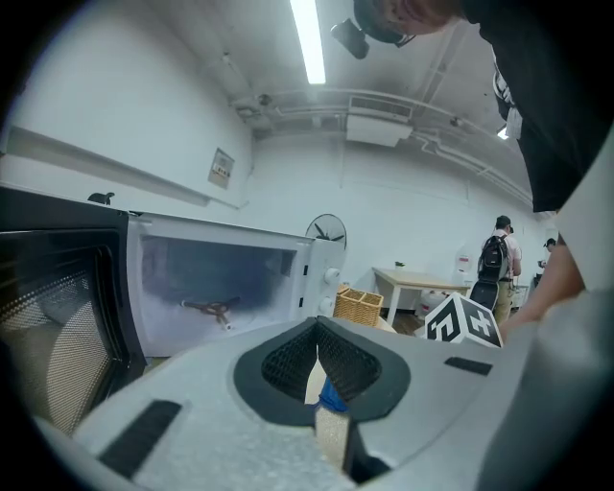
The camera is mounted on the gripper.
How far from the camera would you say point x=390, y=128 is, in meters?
about 1.617 meters
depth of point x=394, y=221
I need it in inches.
about 85.4 inches
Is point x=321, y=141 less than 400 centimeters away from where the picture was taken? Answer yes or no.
yes
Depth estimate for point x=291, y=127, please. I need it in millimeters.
about 2278 millimeters
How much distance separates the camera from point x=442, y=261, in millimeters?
about 2035 millimeters
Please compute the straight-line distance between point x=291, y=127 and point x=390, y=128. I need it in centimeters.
about 175.2 centimeters
